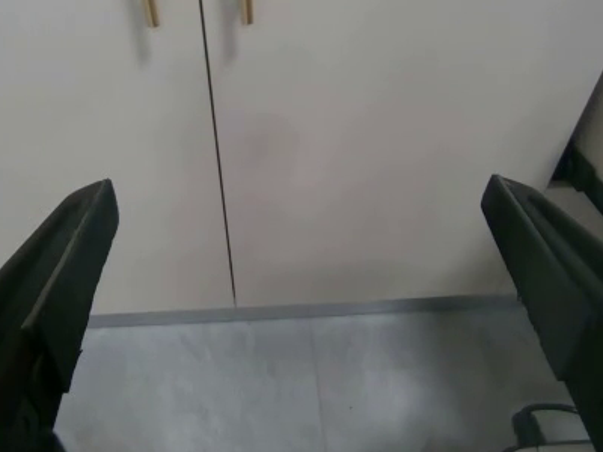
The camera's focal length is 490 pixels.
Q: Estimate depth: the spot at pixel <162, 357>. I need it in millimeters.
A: About 807 millimeters
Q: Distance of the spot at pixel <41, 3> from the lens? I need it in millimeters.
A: About 388 millimeters
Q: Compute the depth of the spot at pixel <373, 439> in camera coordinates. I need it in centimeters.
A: About 72.4 centimeters
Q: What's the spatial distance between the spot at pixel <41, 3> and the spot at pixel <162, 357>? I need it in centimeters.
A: About 58.5 centimeters
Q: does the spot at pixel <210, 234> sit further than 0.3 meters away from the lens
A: Yes
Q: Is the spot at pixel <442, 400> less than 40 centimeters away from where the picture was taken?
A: No
